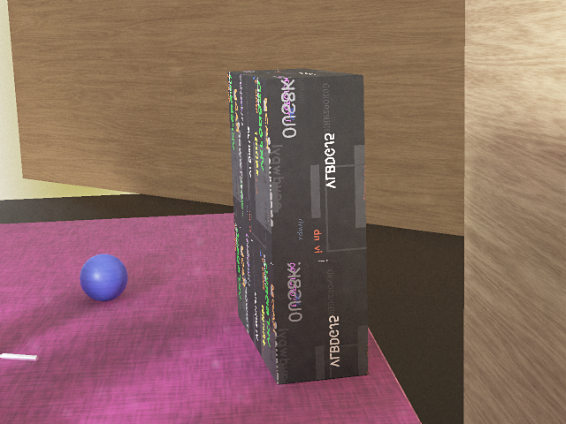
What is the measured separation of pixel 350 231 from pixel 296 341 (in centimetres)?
7.6

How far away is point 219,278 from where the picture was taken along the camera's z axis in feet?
2.753

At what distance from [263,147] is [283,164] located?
0.75 inches

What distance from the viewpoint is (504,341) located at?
1.045 metres

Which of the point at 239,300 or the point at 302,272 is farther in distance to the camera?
the point at 239,300

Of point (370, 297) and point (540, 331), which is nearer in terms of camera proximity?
point (540, 331)

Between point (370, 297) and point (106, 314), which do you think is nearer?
point (106, 314)

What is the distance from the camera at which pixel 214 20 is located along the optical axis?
4470mm

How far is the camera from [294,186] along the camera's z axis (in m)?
0.557

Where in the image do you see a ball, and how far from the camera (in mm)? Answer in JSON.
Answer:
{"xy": [103, 277], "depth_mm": 758}

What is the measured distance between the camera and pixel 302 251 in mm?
565

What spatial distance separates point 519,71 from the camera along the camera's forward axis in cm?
95.1

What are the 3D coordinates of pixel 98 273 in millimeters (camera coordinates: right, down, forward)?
(-151, 50, 758)

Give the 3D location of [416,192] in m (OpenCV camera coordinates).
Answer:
(0.559, -0.083, 3.859)

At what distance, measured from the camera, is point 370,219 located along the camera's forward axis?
4.041 m

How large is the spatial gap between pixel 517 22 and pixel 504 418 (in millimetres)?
445

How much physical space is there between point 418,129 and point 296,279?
10.839ft

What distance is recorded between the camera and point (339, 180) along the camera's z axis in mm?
562
